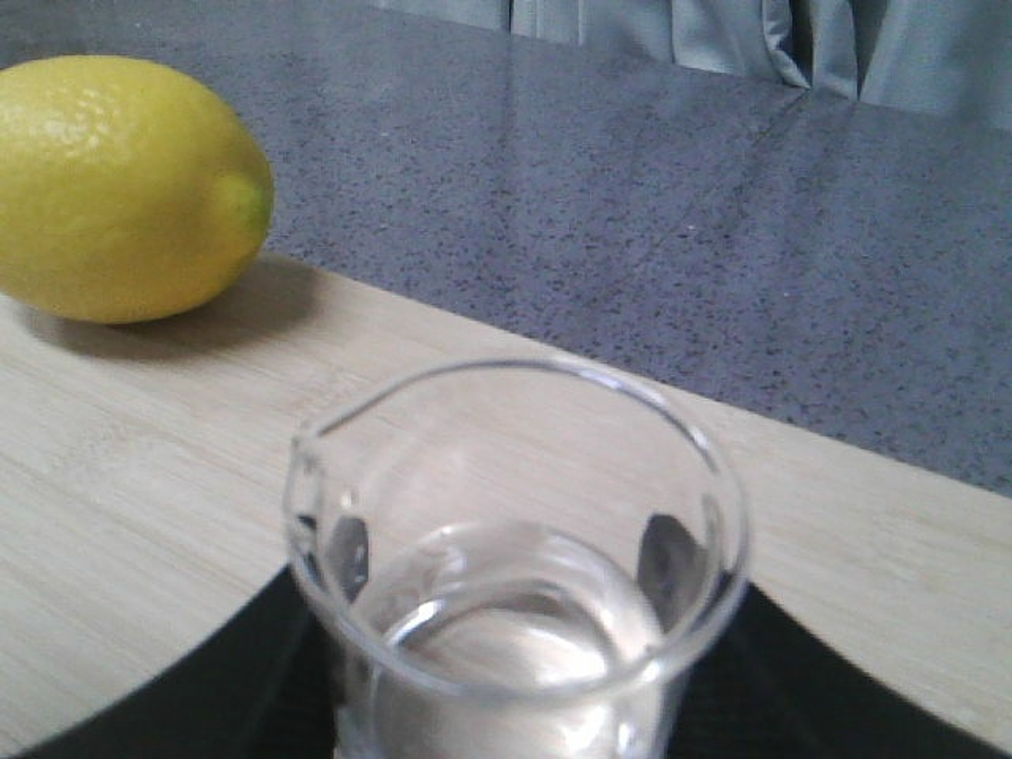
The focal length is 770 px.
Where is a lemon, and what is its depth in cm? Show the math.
Pixel: (138, 188)
Opposite edges: (136, 59), (136, 320)
Apparent size = 320 - 59 = 261 px
Physical size ≈ 6.2 cm
Depth = focal length * physical size / apparent size = 770 * 6.2 / 261 = 18.3 cm
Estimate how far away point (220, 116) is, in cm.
18.8
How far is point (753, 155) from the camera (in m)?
0.369
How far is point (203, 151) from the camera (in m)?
0.179
